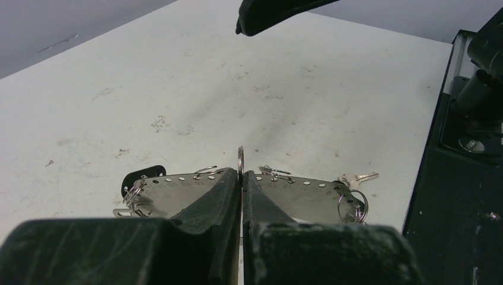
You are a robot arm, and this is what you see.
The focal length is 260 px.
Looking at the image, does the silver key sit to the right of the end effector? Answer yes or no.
Yes.

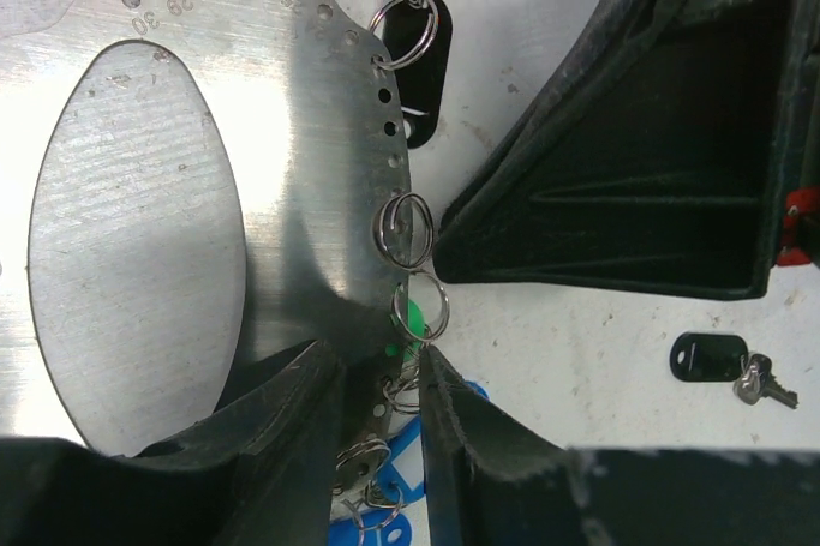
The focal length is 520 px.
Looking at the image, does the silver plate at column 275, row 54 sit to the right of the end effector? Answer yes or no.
No.

